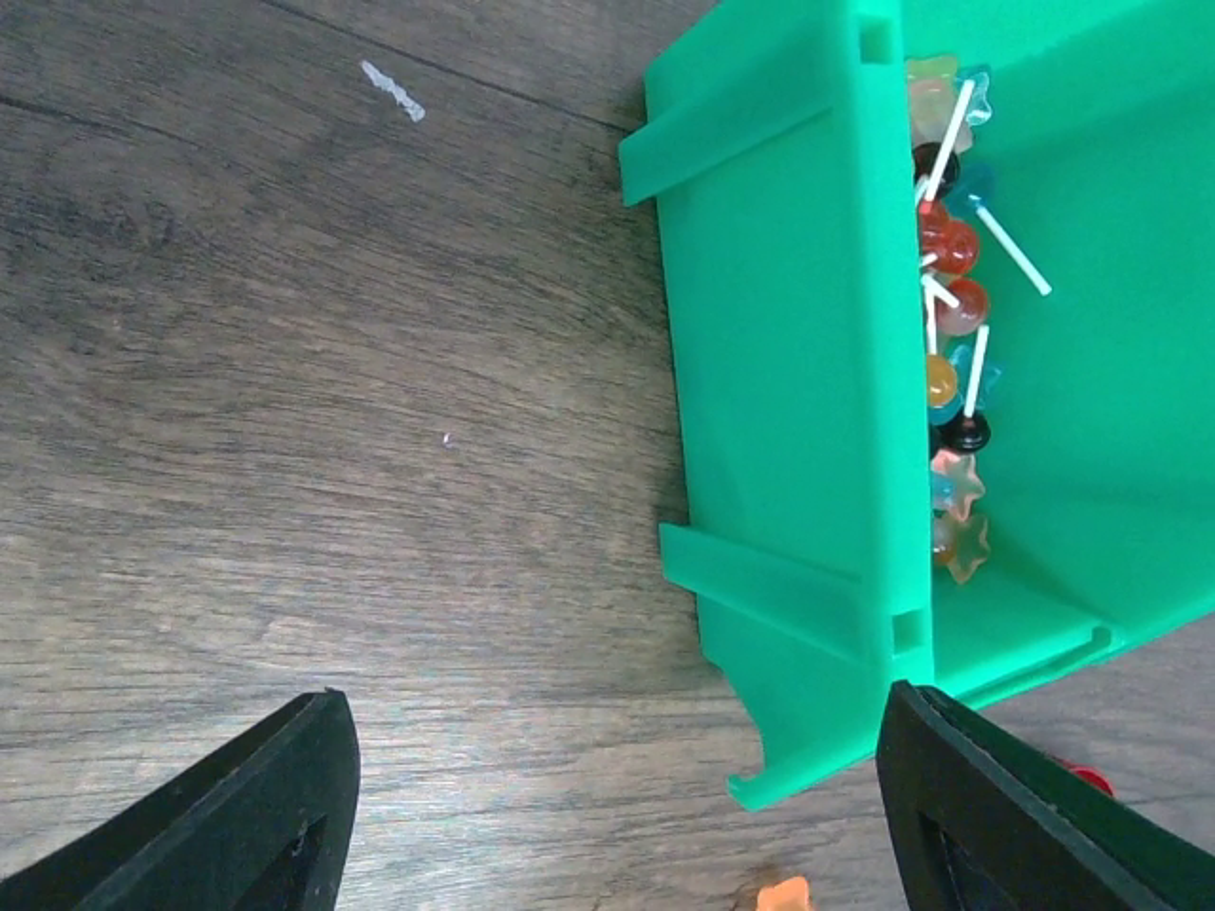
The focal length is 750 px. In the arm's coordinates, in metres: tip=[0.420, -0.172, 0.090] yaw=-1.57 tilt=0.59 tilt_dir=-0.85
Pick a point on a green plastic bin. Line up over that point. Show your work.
Green plastic bin: at (769, 152)
Spot straight below the gripper: (460, 599)
Offset right in the picture ≈ 0.042 m
Offset up in the picture ≈ 0.087 m
Picture right, in the arm's axes = (cos(yaw), sin(yaw)) = (cos(-1.57), sin(-1.57)) = (0.001, -1.000)
Picture up, in the arm's axes = (-sin(yaw), cos(yaw)) = (1.000, 0.001)
Move = offset right * picture right + offset up * picture up = 0.042 * (0.001, -1.000) + 0.087 * (1.000, 0.001) = (0.087, -0.042) m
Goal = tip + move = (0.420, -0.172) + (0.087, -0.042) = (0.507, -0.214) m
Distance to move = sqrt(0.087^2 + (-0.042)^2) = 0.097 m
Already lined up (within 0.02 m)? 0.097 >= 0.02, so no
